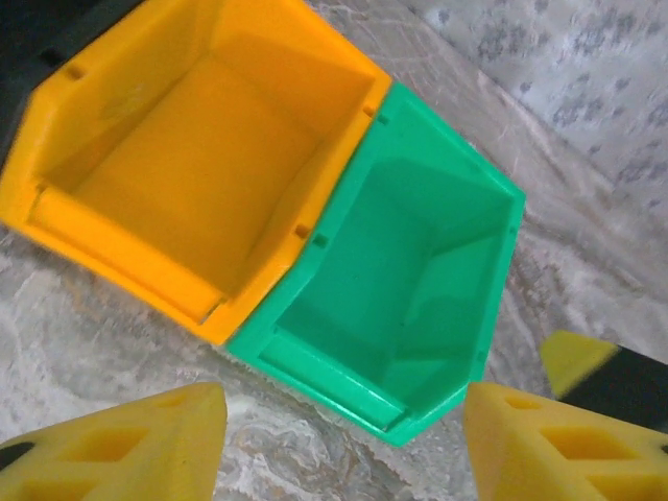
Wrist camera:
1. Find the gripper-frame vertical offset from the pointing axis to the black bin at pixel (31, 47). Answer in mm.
up 75
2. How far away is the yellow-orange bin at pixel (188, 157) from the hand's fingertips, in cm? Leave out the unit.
21.0
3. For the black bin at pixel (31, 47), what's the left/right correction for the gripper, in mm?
left 125
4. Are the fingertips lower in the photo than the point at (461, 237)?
yes
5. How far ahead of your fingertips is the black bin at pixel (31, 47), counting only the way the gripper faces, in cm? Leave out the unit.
11.1
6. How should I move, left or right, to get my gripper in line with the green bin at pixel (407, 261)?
right
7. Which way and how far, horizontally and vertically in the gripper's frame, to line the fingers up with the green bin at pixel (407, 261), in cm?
right 4.8; down 7.0
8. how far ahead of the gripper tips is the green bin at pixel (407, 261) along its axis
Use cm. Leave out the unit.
21.0
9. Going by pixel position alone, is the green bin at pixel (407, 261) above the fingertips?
yes
